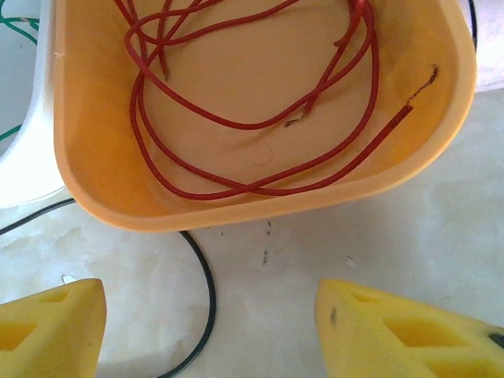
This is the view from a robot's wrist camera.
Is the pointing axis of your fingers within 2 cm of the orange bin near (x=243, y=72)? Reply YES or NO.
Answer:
NO
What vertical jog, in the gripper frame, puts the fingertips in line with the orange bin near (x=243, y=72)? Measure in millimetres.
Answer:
26 mm up
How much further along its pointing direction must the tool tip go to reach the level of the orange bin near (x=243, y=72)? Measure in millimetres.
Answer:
144 mm
